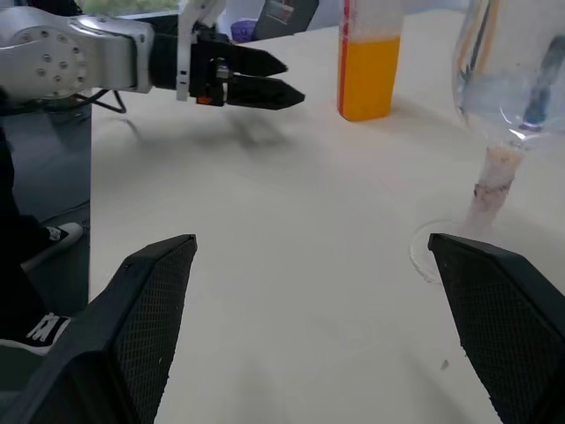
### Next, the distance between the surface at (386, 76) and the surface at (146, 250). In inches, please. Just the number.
13.7

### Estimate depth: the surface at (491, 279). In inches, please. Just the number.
2.9

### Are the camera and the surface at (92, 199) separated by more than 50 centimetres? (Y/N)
N

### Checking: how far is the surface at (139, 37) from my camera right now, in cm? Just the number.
31.0

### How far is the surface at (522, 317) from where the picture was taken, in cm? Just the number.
6.5

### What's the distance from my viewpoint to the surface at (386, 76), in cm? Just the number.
36.3

